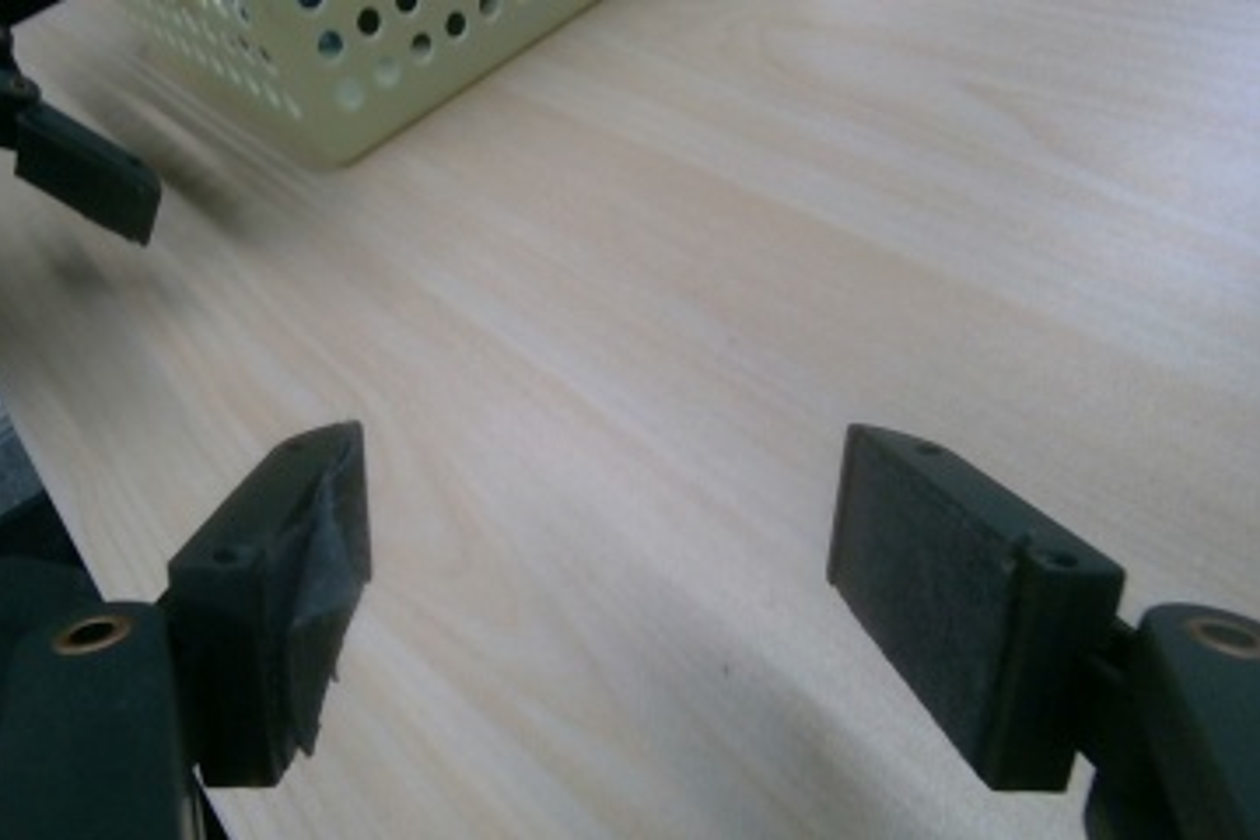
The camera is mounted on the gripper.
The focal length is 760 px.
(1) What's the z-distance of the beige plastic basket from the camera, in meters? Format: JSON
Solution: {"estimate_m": 0.235}
